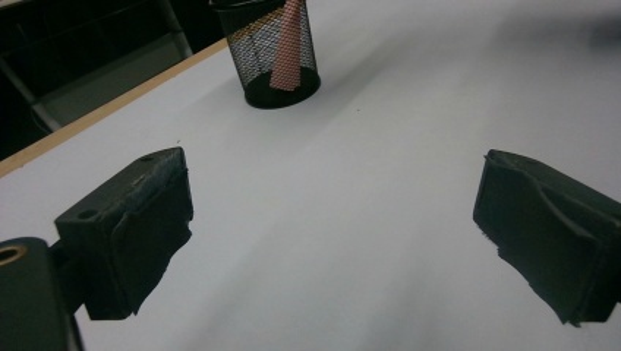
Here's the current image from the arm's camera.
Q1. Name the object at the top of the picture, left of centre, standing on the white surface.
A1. A black mesh pen cup

Q2. the depth at the spot at pixel (300, 113)? Measure in inches. Leave out the unit.
A2. 11.7

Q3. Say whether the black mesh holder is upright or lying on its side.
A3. Upright

Q4. Find the depth of the spot at pixel (277, 18). Measure in inches. Leave out the unit.
A4. 10.4

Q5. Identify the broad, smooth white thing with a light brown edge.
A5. It is a white tabletop.

Q6. Is it more than 5 inches from the camera to the cup at (274, 50)? Return a boolean.
A6. true

